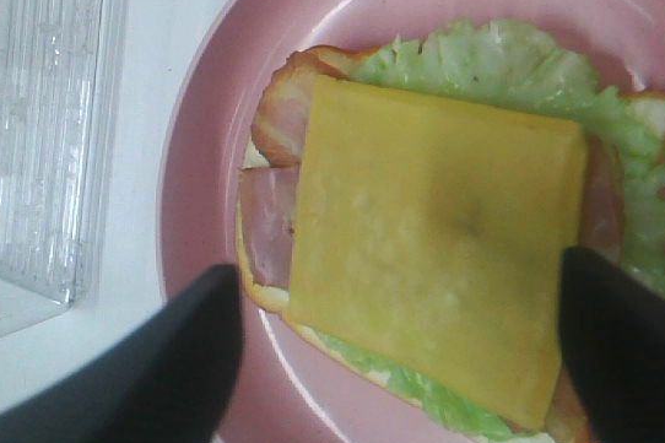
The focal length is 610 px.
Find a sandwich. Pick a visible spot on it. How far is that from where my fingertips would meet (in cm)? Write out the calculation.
Where the fingertips would meet: pixel (390, 300), depth ≈ 12.0 cm
Sandwich: pixel (422, 176), depth ≈ 16.4 cm
Ahead = object depth − fingertip depth = 16.4 − 12.0 = 4.4 cm
Right of the fingertips ≈ 0.9 cm
Down from the fingertips ≈ -2.2 cm
Distance = √(ahead² + right² + down²) = √(4.4² + 0.9² + (-2.2)²) = 5.0 cm
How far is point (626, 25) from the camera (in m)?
0.168
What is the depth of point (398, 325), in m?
0.170
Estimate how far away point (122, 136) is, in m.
0.285
